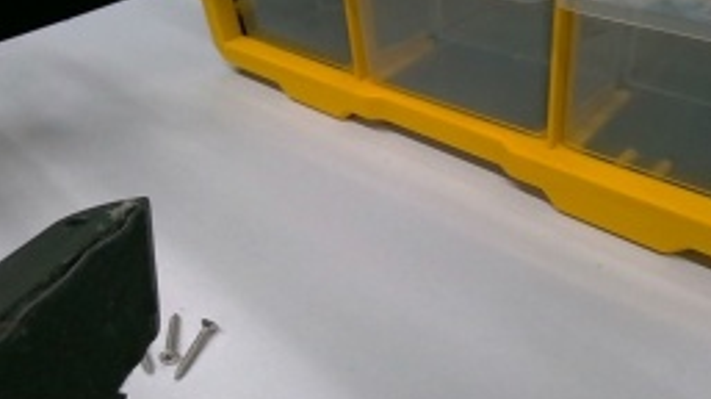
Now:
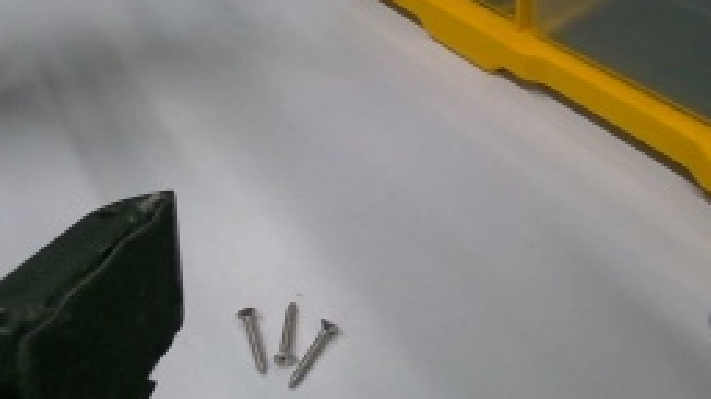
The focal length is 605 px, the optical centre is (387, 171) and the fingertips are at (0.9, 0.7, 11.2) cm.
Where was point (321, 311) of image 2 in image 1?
[202, 315]
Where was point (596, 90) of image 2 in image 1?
[422, 115]
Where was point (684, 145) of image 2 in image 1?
[491, 144]
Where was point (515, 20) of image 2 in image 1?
[355, 72]
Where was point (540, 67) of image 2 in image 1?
[379, 106]
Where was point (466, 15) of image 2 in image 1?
[316, 74]
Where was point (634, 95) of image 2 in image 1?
[452, 115]
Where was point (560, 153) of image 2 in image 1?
[402, 171]
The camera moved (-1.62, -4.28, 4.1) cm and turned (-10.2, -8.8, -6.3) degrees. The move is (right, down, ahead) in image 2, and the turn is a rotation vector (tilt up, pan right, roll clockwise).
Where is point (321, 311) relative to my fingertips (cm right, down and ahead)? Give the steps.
Same point in image 1: (202, 315)
Lens distortion: small
Corrected for the turn = (202, 315) rotated by (10.2, 8.8, 6.3) degrees = (295, 187)
Disparity in y = 187 − 311 = -124 px
Pixels from centre = 187 − 171 = 16 px
Depth = (focal length × move down − pixels from centre × move ahead) / disparity = (605 × (-4.28) − 16 × 4.1) / (-124) = (-2589.4 − 65.6) / (-124) = -2655 / (-124) = 21.4 cm
Right of the camera = (x − centre x) × depth / focal length = (321 − 387) × 21.4 / 605 = -2.3 cm
Down from the camera = (y − centre y) × depth / focal length = (311 − 171) × 21.4 / 605 = 5.0 cm
Offset = (right, down, depth) − fingertips = (-2.3, 5.0, 21.4) − (0.9, 0.7, 11.2) = (-3.2, 4.3, 10.2) cm
Between the fingers? no
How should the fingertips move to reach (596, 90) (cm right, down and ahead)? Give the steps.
Same point in image 1: (422, 115)
Lens distortion: small
Corrected for the turn = (422, 115) rotated by (10.2, 8.8, 6.3) degrees = (532, 11)
Disparity in y = 11 − 90 = -79 px
Pixels from centre = 11 − 171 = -160 px
Depth = (focal length × move down − pixels from centre × move ahead) / disparity = (605 × (-4.28) − (-160) × 4.1) / (-79) = (-2589.4 − (-656)) / (-79) = -1933.4 / (-79) = 24.5 cm
Right of the camera = (x − centre x) × depth / focal length = (596 − 387) × 24.5 / 605 = 8.5 cm
Down from the camera = (y − centre y) × depth / focal length = (90 − 171) × 24.5 / 605 = -3.3 cm
Offset = (right, down, depth) − fingertips = (8.5, -3.3, 24.5) − (0.9, 0.7, 11.2) = (7.6, -4.0, 13.3) cm
Between the fingers? no
